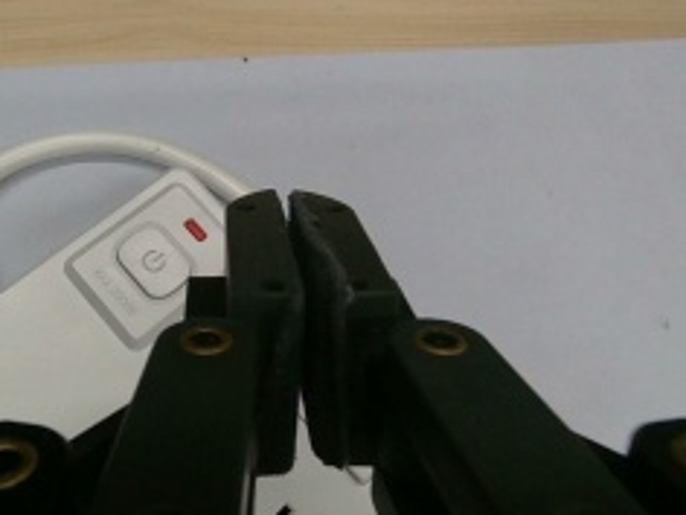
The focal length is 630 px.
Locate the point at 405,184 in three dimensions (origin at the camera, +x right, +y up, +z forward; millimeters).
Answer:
(19, 24, 213)

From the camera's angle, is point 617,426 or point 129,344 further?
point 617,426

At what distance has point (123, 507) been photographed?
0.049 meters

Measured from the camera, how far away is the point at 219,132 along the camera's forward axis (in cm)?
20.1

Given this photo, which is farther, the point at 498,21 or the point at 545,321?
the point at 498,21

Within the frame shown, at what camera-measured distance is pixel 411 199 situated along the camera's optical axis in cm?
21.2

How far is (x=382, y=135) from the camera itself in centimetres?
21.8

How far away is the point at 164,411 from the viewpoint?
0.197ft

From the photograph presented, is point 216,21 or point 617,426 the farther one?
point 216,21

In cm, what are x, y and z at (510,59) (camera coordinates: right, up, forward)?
(6.1, 7.4, 24.6)

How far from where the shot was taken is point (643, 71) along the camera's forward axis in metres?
0.261

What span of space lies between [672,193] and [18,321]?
22.1cm

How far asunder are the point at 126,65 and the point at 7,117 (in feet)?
0.139

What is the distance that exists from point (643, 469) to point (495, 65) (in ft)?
0.663

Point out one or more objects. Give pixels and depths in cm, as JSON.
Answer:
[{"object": "white plastic power strip", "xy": [91, 315], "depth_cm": 14.5}]

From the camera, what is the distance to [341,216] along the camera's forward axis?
9.9 centimetres

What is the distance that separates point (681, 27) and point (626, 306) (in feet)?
0.525

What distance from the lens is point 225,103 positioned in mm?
205
